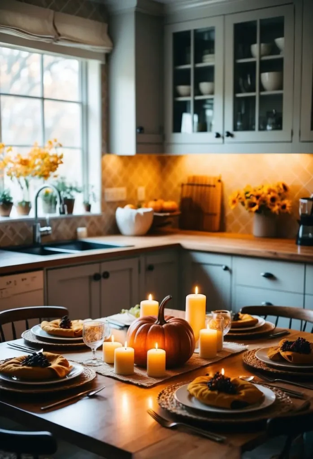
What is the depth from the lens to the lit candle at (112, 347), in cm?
207.4
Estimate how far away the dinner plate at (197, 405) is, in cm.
167.5
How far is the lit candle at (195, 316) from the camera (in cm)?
228.3
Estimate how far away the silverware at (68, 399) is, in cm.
178.1
